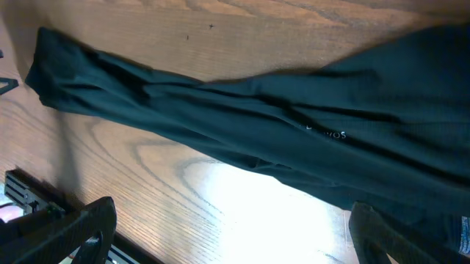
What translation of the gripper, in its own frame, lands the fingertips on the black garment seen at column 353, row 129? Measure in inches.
4.6 in right; 0.9 in down; 5.5 in forward

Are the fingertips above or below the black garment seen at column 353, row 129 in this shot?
Below

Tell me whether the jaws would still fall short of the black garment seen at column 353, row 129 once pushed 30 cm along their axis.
Nope

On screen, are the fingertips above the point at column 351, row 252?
Yep

